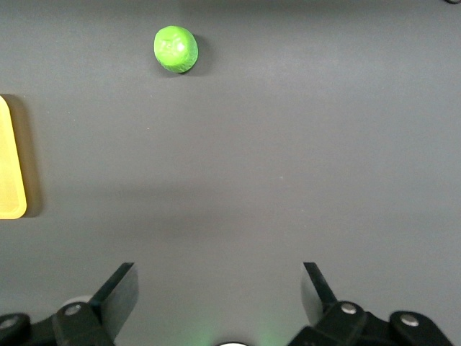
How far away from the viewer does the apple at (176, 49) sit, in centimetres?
about 46.2 centimetres
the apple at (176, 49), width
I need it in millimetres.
about 81 millimetres
